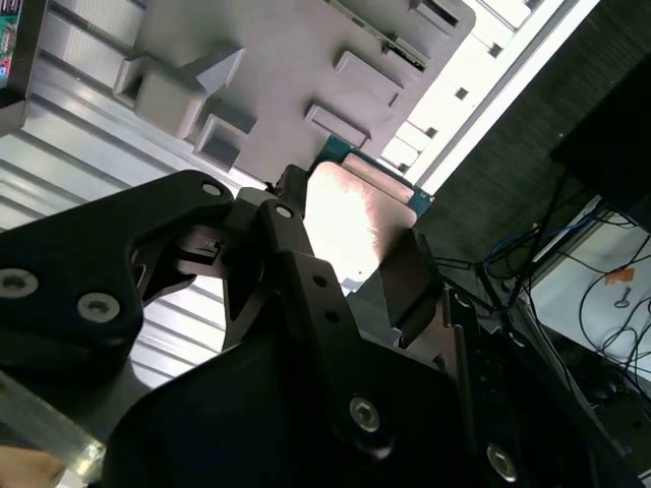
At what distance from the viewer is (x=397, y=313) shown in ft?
0.45

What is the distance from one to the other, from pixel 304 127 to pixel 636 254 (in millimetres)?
1340

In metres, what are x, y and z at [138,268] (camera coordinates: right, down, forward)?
(-0.039, 0.006, 0.086)

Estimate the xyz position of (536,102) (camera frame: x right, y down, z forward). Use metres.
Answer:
(0.599, -0.394, 1.127)

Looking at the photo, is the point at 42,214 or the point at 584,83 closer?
the point at 42,214

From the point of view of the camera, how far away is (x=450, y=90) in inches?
13.25

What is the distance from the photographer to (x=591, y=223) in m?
1.18

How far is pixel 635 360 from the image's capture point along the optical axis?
150.4 cm

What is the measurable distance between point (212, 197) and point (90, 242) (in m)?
0.04

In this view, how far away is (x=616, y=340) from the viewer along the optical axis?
145.2cm

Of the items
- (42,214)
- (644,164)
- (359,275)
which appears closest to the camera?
(359,275)

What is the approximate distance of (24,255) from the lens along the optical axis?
0.212 ft

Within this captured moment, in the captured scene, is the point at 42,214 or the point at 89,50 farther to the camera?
the point at 42,214

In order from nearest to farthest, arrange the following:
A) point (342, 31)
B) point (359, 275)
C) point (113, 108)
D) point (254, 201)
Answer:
point (254, 201), point (359, 275), point (342, 31), point (113, 108)

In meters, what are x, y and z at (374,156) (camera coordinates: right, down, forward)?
(0.046, -0.077, 0.360)

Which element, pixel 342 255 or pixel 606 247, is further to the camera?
pixel 606 247

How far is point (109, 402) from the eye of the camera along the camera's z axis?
61 mm

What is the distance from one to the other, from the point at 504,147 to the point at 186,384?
1306 mm

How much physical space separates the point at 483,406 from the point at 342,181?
0.08 meters

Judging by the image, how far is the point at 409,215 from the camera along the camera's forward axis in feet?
0.48

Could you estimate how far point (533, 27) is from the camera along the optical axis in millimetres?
309

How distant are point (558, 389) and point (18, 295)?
4.42 inches

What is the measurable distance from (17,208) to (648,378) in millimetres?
2039
